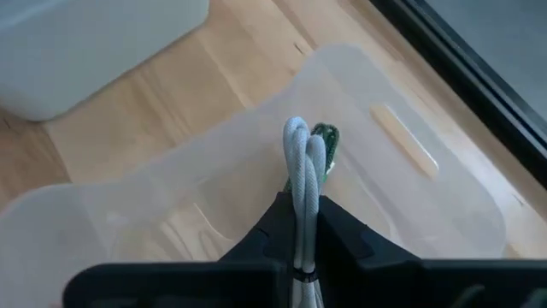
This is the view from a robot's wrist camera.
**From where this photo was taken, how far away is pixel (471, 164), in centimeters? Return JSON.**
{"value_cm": 23.5}

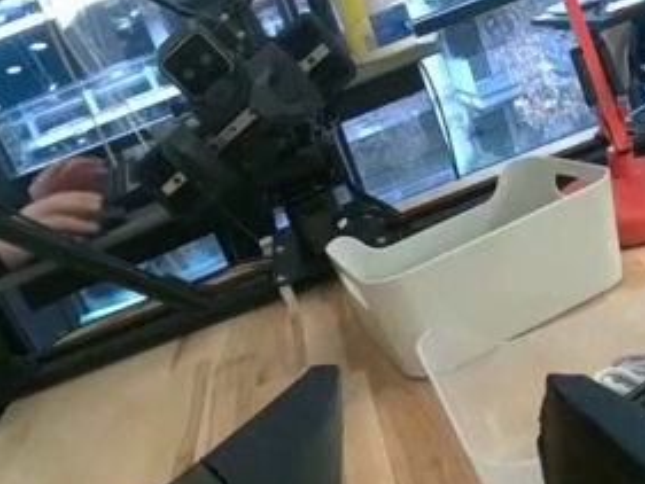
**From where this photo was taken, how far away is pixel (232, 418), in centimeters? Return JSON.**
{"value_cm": 55.0}

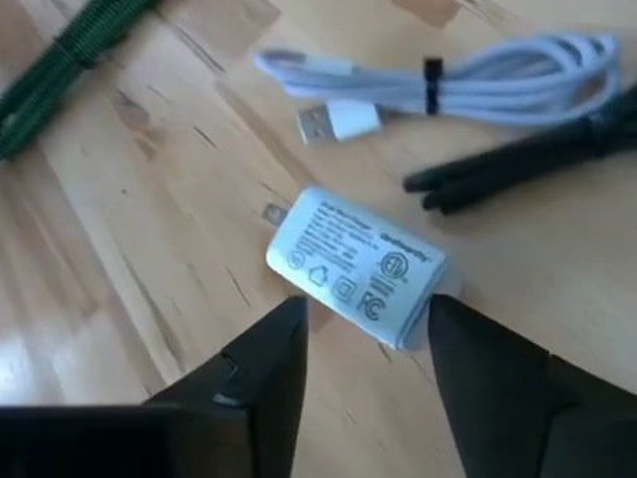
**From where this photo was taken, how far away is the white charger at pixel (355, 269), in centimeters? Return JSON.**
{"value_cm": 11.4}

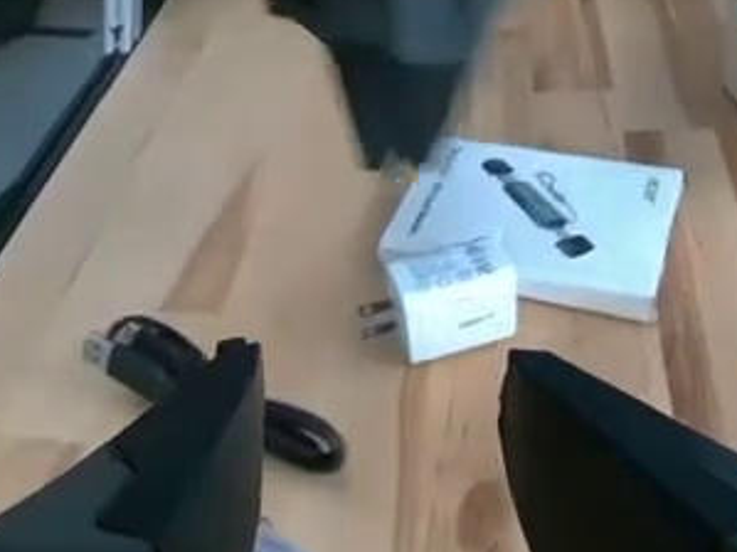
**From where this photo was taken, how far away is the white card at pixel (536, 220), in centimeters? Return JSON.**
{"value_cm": 34.6}

